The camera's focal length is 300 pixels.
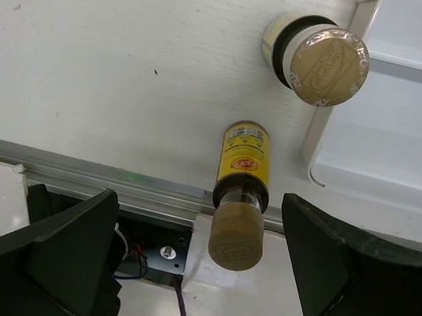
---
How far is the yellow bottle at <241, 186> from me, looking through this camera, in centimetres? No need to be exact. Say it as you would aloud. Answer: eighteen centimetres
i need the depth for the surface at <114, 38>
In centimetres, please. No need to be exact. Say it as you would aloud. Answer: twenty-six centimetres
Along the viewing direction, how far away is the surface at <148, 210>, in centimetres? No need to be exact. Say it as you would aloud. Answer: thirty-four centimetres
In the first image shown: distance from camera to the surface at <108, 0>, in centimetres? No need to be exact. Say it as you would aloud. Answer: twenty-five centimetres
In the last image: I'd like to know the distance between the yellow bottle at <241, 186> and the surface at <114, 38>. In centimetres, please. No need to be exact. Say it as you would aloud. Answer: eighteen centimetres
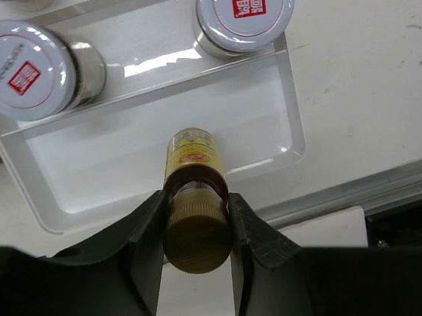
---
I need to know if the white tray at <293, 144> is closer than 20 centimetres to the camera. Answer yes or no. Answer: no
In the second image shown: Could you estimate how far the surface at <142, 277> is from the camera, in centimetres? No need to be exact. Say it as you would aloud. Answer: nine centimetres
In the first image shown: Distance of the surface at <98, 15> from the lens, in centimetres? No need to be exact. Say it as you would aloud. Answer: twenty-six centimetres
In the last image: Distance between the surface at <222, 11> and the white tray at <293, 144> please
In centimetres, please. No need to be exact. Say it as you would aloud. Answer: seventeen centimetres
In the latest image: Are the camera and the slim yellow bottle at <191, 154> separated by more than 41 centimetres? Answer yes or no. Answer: no
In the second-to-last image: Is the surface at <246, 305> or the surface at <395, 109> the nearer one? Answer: the surface at <395, 109>
